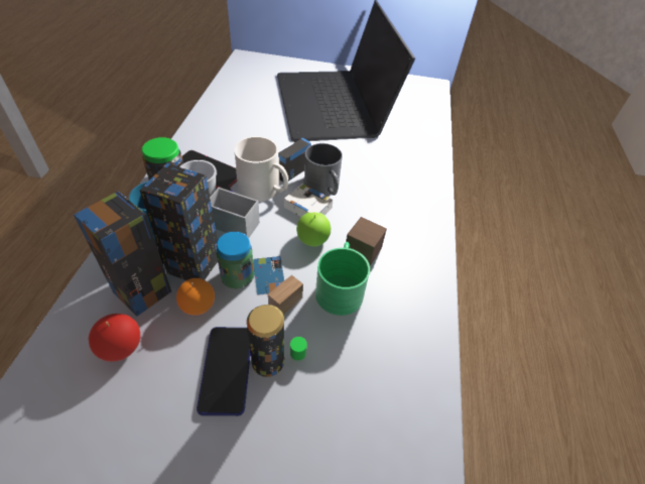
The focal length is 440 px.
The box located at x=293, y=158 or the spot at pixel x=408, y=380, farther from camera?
The box located at x=293, y=158

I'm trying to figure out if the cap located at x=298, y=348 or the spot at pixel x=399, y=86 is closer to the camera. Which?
The cap located at x=298, y=348

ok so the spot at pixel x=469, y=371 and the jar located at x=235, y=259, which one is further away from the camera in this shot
The spot at pixel x=469, y=371

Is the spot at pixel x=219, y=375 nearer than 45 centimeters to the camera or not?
No

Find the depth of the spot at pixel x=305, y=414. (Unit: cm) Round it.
~66 centimeters

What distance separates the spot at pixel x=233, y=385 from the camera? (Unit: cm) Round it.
~67 centimeters

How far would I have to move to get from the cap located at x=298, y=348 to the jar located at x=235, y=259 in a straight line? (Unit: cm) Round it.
~18 centimeters

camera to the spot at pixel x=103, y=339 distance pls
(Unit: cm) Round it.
~65 centimeters

